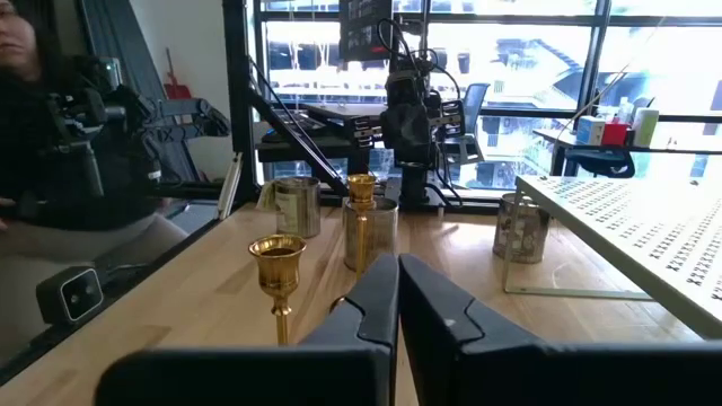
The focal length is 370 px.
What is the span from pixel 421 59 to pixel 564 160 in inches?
85.47

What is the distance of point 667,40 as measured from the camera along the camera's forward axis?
10.264ft

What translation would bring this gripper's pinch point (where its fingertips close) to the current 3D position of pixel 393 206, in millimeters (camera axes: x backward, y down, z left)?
(-407, -12, -23)

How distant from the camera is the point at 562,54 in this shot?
3314 millimetres

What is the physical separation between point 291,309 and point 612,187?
1.254ft

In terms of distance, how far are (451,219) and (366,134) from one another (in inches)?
9.90

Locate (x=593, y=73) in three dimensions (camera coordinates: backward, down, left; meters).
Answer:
(-3.304, -1.172, -2.047)

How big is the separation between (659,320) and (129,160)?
95.5 centimetres

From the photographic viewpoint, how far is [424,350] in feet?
0.252

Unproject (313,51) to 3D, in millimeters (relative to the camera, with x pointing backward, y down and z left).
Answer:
(-3192, -1323, 489)

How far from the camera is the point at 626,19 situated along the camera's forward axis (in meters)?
3.172

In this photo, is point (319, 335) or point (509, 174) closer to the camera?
point (319, 335)

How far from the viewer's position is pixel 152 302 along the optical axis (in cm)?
42.6

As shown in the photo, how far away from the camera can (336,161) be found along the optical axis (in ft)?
4.262

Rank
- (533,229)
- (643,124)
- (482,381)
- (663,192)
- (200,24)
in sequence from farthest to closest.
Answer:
(200,24)
(643,124)
(533,229)
(663,192)
(482,381)

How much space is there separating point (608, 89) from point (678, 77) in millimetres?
571

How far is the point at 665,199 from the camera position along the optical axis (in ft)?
1.179

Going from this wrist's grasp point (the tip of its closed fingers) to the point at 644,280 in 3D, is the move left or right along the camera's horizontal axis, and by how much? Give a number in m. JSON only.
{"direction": "right", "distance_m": 0.154}

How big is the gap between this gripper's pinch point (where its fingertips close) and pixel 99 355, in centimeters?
37.3

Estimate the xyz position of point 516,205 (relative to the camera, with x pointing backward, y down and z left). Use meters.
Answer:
(-0.488, 0.004, -0.196)

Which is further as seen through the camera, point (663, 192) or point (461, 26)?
point (461, 26)

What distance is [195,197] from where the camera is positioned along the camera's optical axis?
0.806 m

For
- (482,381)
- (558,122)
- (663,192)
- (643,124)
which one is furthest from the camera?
(558,122)

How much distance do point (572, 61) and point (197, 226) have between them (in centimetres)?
367.2

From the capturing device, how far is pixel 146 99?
78.1 centimetres

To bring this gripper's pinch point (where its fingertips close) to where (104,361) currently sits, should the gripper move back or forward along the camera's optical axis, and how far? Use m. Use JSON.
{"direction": "forward", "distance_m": 0.226}
